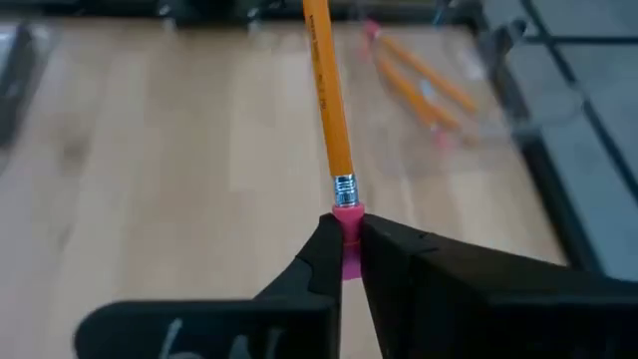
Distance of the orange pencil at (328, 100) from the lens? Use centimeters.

10.1

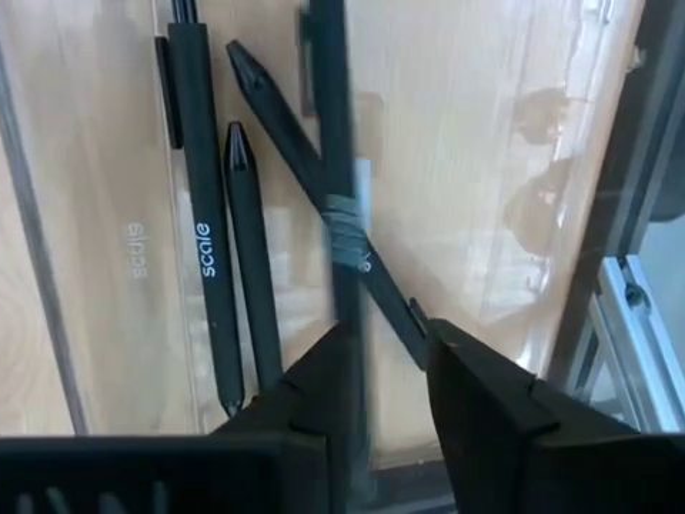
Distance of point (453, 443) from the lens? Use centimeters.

8.0

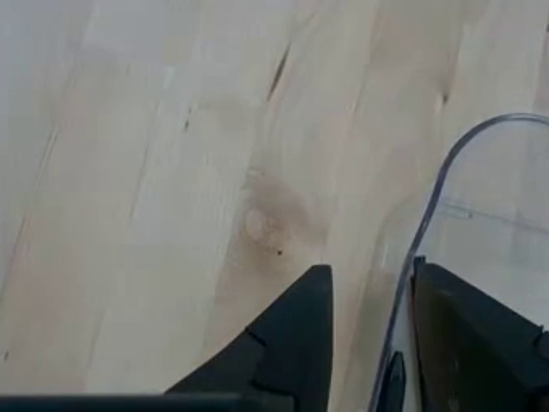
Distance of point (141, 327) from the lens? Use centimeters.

25.1

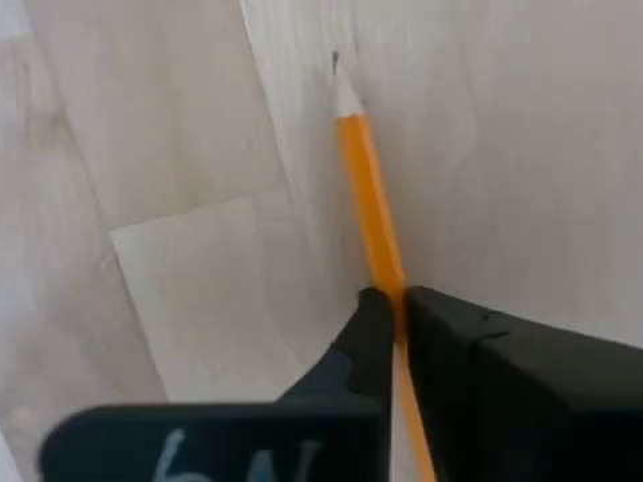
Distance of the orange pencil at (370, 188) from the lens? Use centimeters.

9.8

